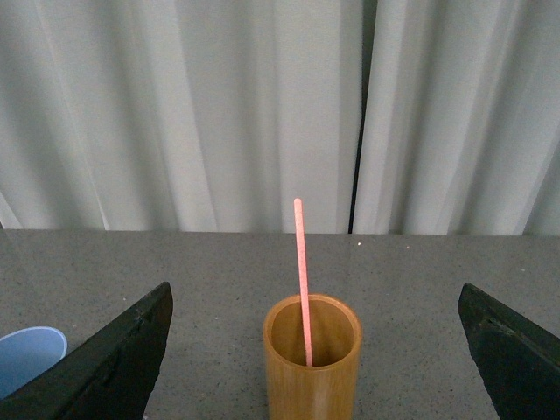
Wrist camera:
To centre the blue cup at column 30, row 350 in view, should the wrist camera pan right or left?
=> left
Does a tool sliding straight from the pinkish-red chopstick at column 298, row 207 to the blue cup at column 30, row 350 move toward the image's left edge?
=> yes
